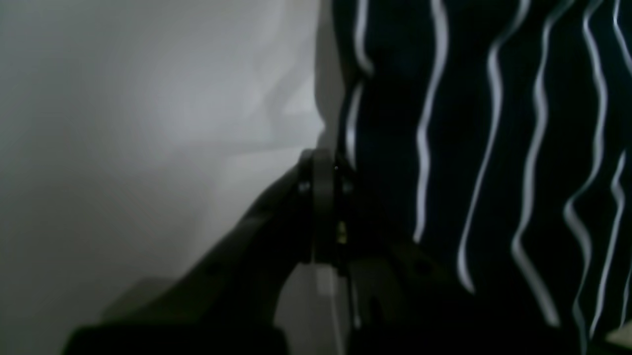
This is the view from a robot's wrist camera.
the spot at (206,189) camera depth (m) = 0.112
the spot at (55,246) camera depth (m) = 0.103
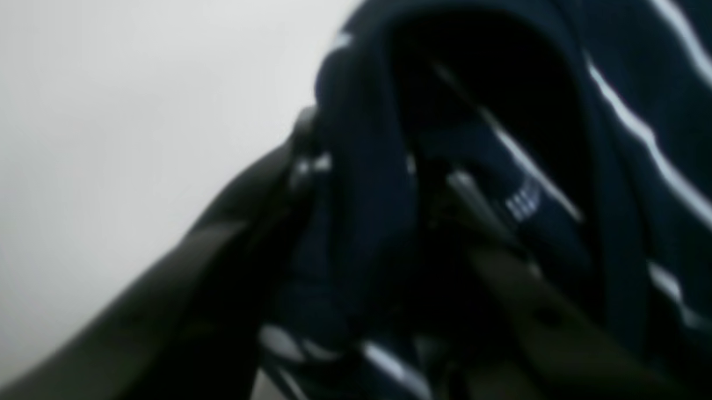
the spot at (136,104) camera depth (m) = 0.197
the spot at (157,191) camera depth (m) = 0.190
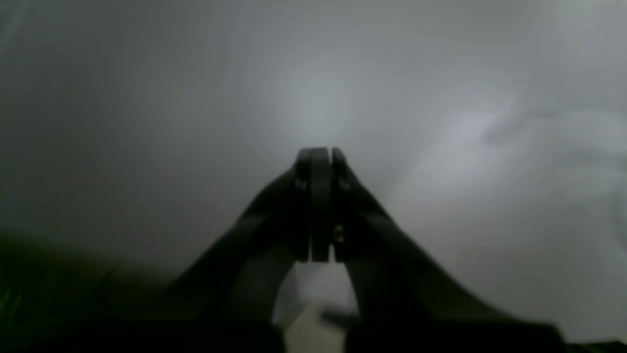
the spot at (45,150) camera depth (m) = 0.257
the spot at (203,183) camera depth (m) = 0.222
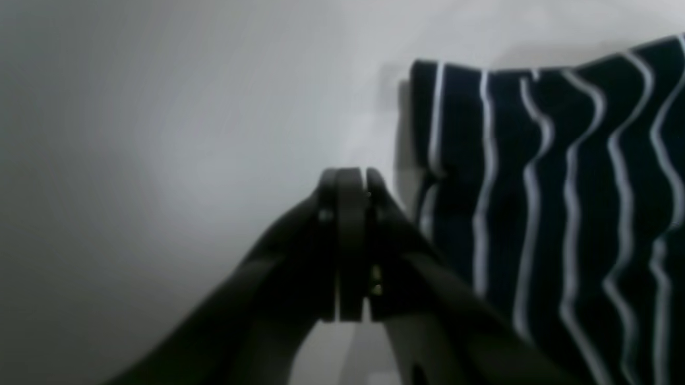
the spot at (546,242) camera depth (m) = 0.185
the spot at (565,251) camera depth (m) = 0.184
